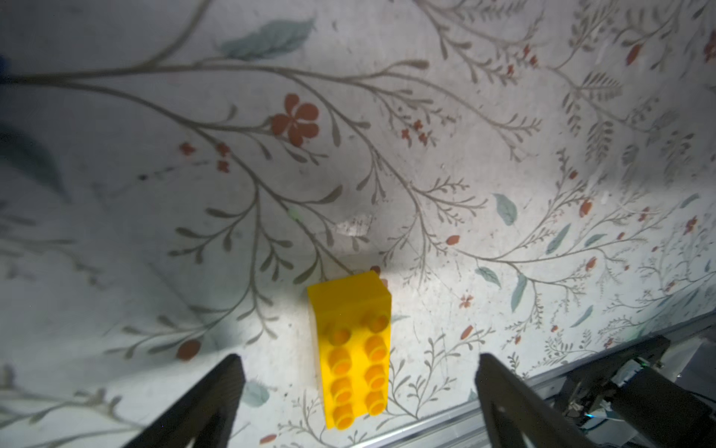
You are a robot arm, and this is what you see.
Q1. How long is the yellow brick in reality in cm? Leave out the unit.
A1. 6.3

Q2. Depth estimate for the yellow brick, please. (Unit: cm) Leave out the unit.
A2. 10.1

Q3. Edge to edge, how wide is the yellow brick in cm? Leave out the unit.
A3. 3.0

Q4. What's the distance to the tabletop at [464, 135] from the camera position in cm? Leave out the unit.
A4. 11.0

